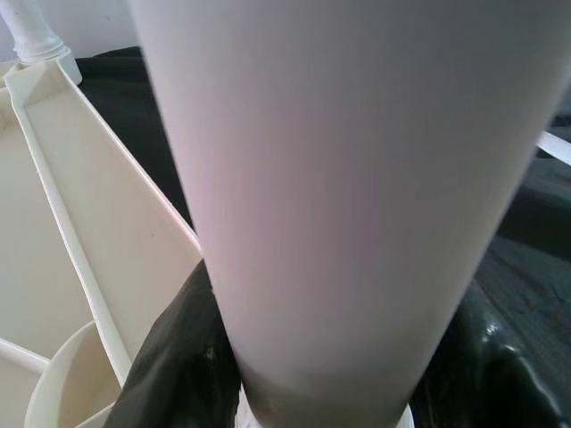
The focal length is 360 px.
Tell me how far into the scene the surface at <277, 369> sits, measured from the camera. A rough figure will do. 6cm.
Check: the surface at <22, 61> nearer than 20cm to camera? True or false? False.
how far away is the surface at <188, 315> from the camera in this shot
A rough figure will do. 6cm.
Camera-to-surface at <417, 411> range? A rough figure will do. 6cm.
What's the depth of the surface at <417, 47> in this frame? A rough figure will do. 4cm.
